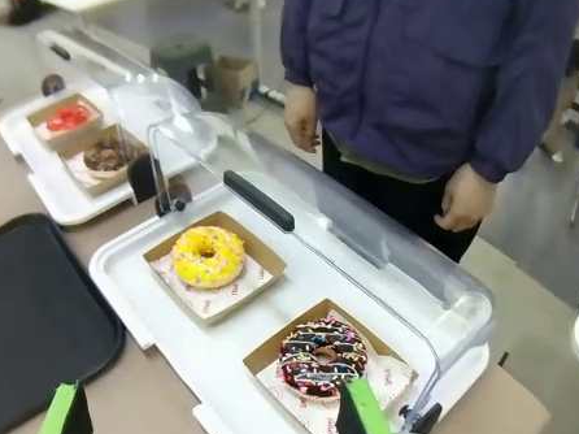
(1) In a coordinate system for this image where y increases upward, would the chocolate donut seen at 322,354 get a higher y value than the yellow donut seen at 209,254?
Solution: no
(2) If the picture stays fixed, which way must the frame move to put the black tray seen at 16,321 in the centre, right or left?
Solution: left
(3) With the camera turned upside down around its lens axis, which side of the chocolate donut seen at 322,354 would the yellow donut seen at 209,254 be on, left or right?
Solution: right
